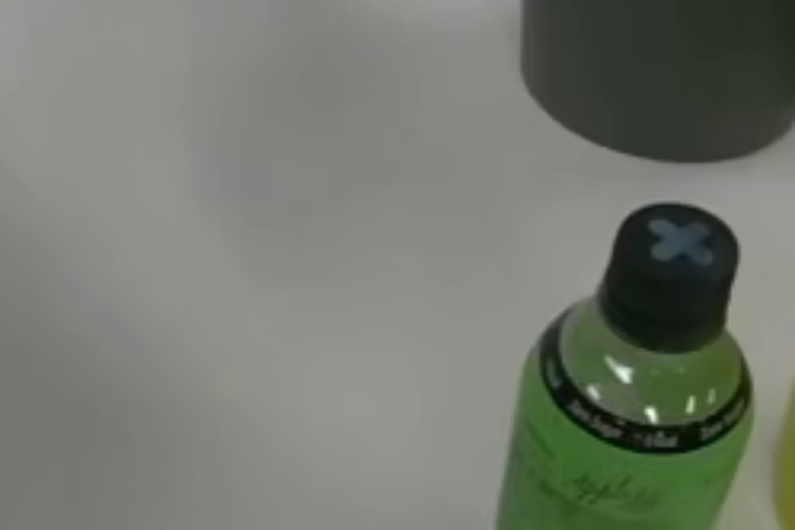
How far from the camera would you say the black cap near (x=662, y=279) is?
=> The camera is separated from the black cap near (x=662, y=279) by 29.5 cm.
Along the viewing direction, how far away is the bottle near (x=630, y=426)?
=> The distance between the lens and the bottle near (x=630, y=426) is 31.6 cm.
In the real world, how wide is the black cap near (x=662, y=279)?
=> The real-world width of the black cap near (x=662, y=279) is close to 2.8 cm.
